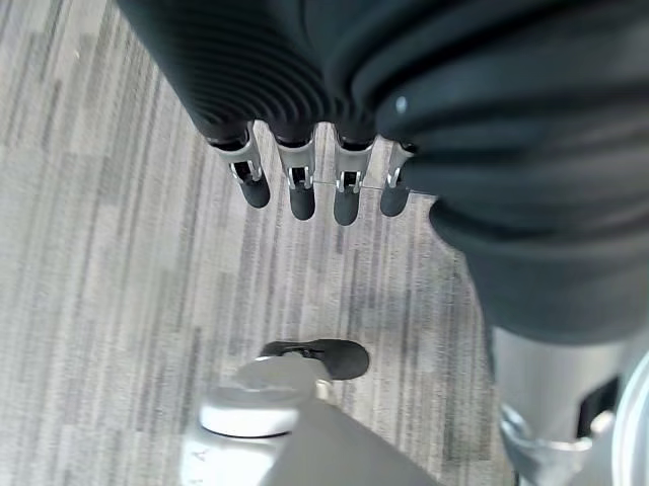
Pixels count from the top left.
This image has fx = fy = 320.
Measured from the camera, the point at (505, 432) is 0.077 m away.
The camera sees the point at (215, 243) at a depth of 0.505 m.
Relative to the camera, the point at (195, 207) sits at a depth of 0.509 m.
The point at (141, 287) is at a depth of 0.493 m.
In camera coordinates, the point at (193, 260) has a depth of 0.500 m.
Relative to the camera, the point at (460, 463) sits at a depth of 0.489 m.
